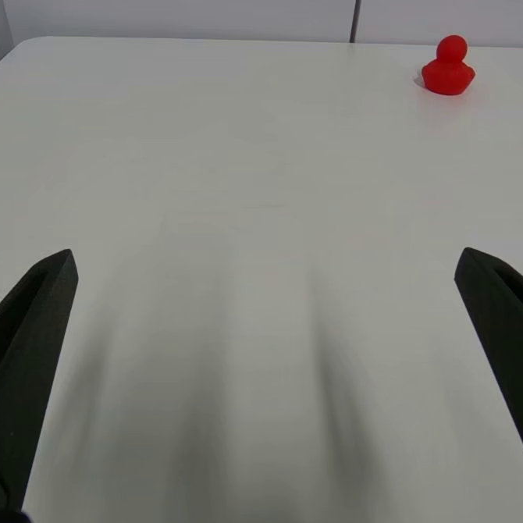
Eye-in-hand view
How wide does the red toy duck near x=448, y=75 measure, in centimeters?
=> 3.9
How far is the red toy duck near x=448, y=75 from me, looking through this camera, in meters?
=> 0.455
